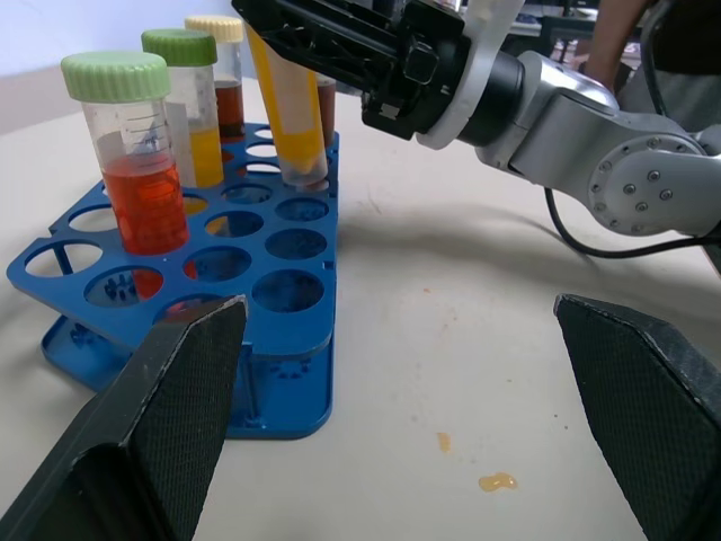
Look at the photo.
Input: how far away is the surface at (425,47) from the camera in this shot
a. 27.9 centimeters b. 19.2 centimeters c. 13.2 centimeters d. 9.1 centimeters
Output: b
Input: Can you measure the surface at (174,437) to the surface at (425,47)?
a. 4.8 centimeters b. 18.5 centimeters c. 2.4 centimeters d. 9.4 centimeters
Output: b
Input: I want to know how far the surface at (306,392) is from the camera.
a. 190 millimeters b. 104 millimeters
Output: a
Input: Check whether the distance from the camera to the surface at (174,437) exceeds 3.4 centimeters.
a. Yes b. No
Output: a
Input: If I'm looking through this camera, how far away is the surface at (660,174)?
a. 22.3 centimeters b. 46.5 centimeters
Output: a
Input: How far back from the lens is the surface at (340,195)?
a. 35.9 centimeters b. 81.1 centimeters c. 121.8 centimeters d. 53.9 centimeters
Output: a
